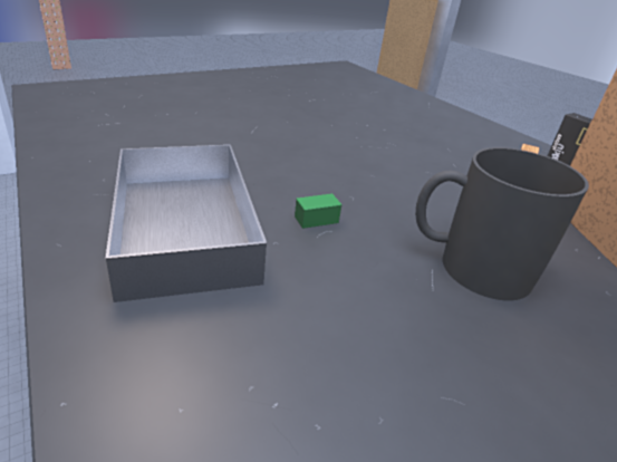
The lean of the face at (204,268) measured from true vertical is 0 degrees.
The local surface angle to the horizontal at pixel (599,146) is 90 degrees.
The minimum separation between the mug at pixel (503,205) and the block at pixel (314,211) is 0.079m.
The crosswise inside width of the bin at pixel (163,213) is 0.123m.
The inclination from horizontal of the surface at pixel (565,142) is 90 degrees.
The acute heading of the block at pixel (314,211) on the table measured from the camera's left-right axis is 23 degrees.
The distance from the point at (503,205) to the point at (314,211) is 0.179m.
